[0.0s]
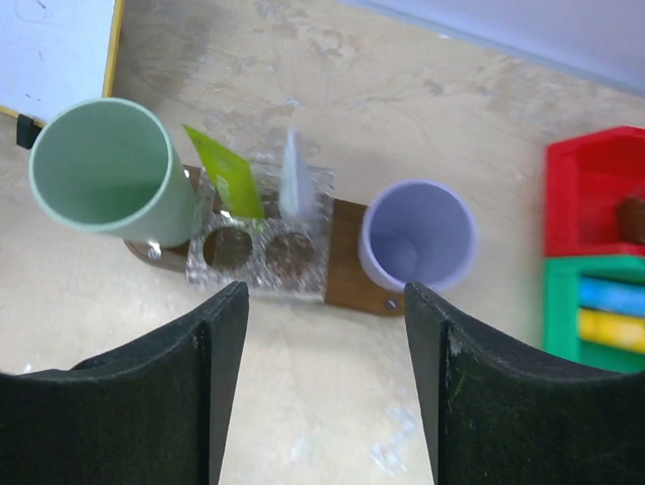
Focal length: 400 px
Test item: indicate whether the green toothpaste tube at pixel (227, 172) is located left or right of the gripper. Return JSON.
{"result": "left"}
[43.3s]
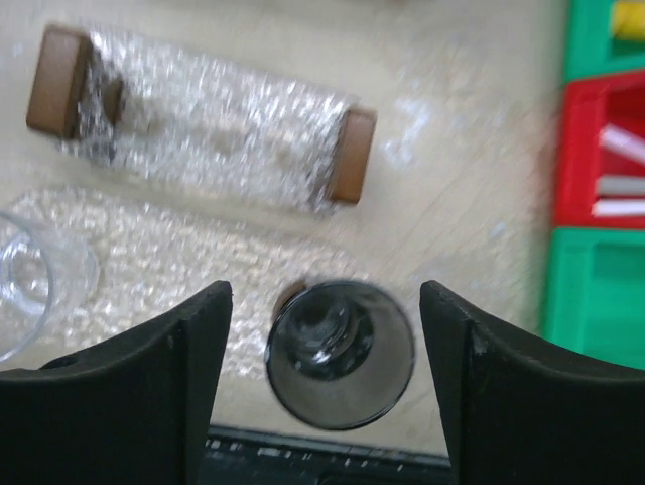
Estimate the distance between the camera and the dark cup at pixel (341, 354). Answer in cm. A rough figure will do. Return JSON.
{"result_cm": 28}
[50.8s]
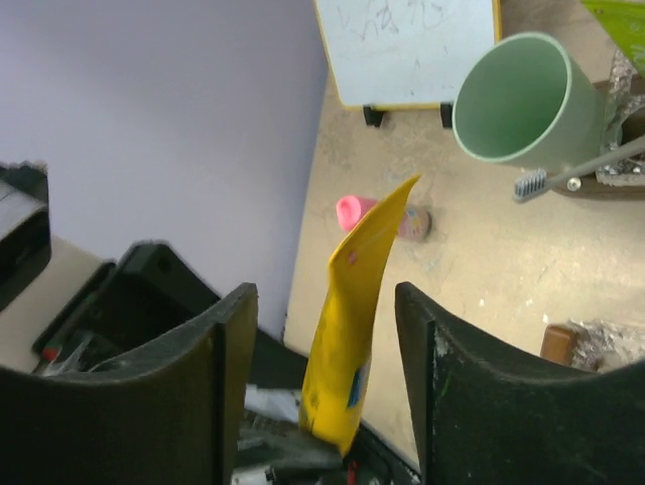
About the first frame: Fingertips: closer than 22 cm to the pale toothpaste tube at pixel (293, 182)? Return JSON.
{"result": true}
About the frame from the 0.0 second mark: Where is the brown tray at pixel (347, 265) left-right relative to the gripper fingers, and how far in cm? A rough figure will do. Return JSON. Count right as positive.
{"right_cm": 2}
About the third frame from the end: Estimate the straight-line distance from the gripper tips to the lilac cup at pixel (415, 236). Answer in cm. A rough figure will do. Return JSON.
{"result_cm": 23}
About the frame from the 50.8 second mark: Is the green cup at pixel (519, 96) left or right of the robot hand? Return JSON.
{"result": "right"}
